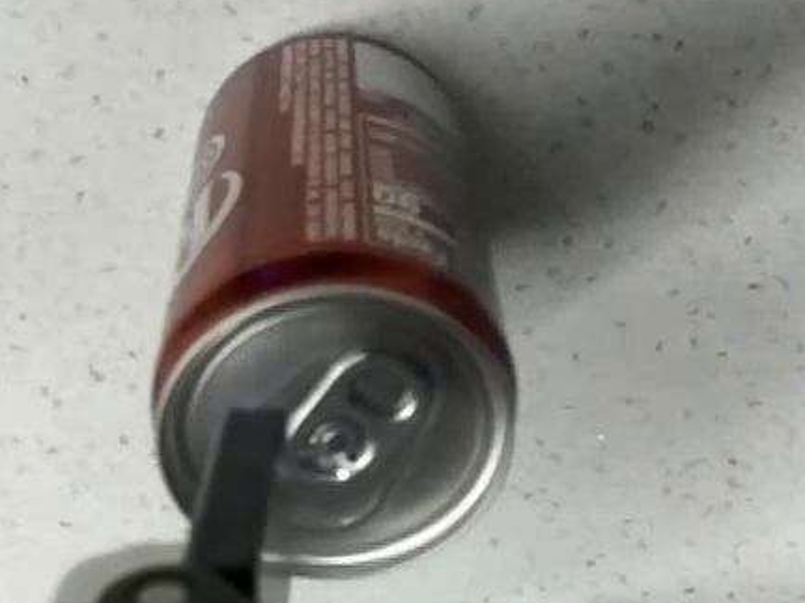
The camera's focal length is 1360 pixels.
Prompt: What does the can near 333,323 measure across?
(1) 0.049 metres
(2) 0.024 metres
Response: (1)

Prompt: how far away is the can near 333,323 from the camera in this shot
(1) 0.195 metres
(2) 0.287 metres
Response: (1)

